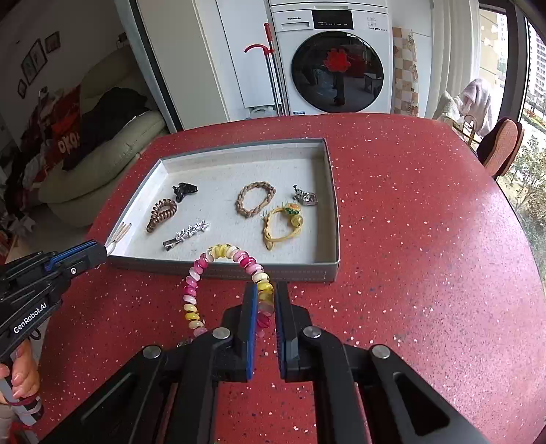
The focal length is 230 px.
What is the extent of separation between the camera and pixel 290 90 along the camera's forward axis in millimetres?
1088

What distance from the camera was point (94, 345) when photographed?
186 mm

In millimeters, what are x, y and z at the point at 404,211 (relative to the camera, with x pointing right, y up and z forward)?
(165, 15, 249)

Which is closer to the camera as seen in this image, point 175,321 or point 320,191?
point 175,321

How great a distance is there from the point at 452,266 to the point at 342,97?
1.16 m

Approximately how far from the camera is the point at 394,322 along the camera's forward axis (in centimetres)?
17.0

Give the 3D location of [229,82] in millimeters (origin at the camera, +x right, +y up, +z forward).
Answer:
(-224, 746, 1026)

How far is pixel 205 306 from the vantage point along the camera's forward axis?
0.692 feet

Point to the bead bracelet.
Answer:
(226, 279)

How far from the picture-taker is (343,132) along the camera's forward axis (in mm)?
389

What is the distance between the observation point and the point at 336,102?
109.9cm

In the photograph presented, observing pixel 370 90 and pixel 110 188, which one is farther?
pixel 370 90

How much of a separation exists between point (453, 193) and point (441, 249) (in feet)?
0.37

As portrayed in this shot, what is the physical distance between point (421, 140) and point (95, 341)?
621mm

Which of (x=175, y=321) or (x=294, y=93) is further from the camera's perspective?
(x=294, y=93)

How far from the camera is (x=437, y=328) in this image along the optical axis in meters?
0.15

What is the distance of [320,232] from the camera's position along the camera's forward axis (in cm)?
24.4

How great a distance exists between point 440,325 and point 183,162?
1.427 feet
